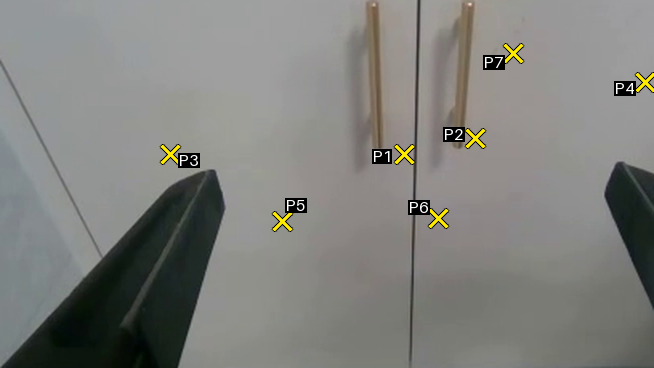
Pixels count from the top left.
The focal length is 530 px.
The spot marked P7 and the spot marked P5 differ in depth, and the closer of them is the spot marked P7.
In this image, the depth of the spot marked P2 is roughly 55 cm.
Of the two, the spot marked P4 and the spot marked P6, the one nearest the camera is the spot marked P4.
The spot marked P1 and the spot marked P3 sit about 26 cm from each other.
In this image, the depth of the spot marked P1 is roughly 57 cm.
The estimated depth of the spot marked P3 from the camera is 59 cm.
